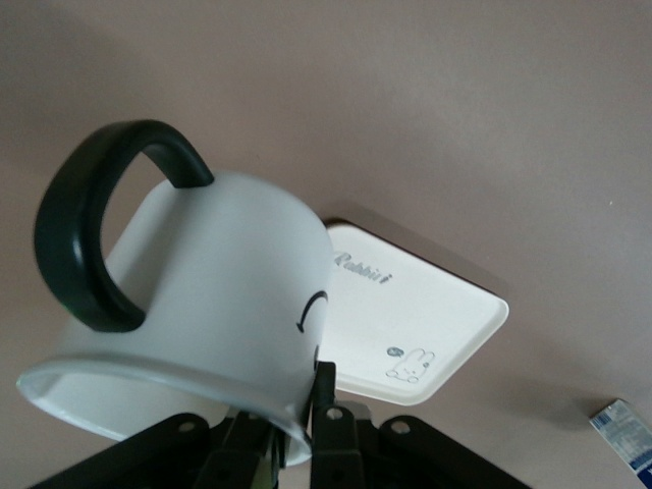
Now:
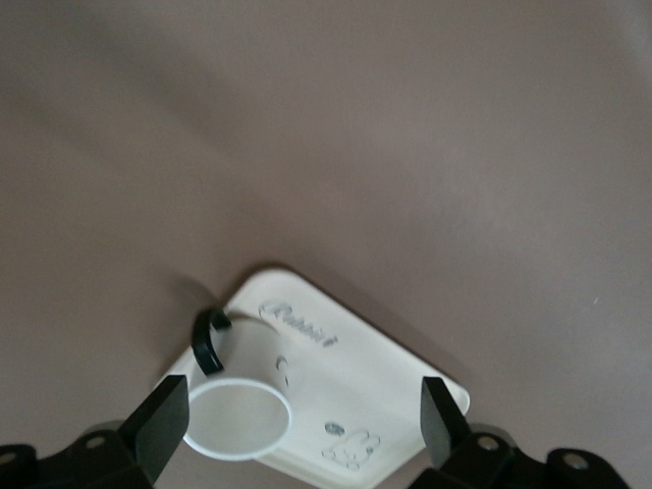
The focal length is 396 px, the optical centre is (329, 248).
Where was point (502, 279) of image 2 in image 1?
[530, 200]
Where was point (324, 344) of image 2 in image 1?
[381, 282]
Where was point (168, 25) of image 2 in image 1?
[219, 22]
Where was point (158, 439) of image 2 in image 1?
on the gripper
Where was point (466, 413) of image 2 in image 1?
[505, 320]
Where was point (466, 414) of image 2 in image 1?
[505, 320]
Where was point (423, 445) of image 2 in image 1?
[471, 353]
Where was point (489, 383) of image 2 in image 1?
[523, 291]
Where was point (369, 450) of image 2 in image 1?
[425, 365]
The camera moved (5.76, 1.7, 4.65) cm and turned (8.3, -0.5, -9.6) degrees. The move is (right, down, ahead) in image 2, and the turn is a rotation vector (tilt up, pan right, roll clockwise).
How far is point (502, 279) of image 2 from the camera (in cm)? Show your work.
Same point in image 1: (530, 200)
Lens distortion: small
Corrected for the turn = (530, 200) rotated by (-8.3, 0.5, 9.6) degrees = (535, 292)
Shift in x = 535 - 502 = 33 px
Pixels from centre = 535 - 329 = 206 px
Depth = (focal length * move right - pixels from centre * move ahead) / shift = (396 * 5.76 - 206 * 4.65) / 33 = (2280.96 - 957.9) / 33 = 1323.06 / 33 = 40.1 cm
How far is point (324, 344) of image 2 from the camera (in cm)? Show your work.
Same point in image 1: (381, 282)
Lens distortion: small
Corrected for the turn = (381, 282) rotated by (-8.3, 0.5, 9.6) degrees = (374, 350)
Shift in x = 374 - 324 = 50 px
Pixels from centre = 374 - 329 = 45 px
Depth = (focal length * move right - pixels from centre * move ahead) / shift = (396 * 5.76 - 45 * 4.65) / 50 = (2280.96 - 209.25) / 50 = 2071.71 / 50 = 41.4 cm
